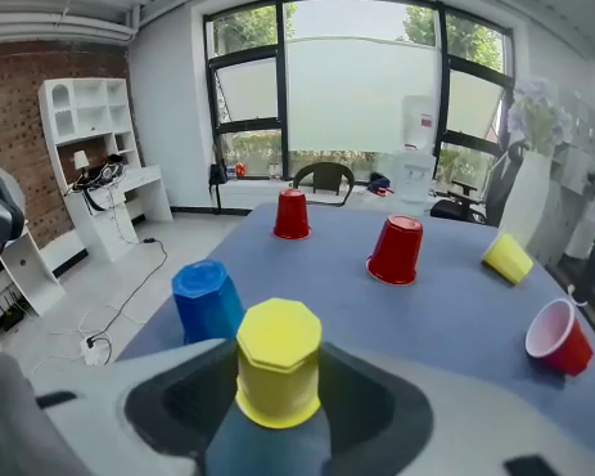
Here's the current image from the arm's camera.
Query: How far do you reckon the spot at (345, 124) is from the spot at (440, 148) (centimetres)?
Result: approx 108.5 centimetres
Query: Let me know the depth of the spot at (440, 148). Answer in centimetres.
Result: Its depth is about 181.7 centimetres.
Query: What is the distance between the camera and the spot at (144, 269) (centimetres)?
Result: 139.0 centimetres, roughly.
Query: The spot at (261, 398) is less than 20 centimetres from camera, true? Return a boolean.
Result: true
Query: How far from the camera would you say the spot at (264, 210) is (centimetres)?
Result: Somewhere near 47.5 centimetres.
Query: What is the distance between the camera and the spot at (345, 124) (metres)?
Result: Looks like 1.979 metres.
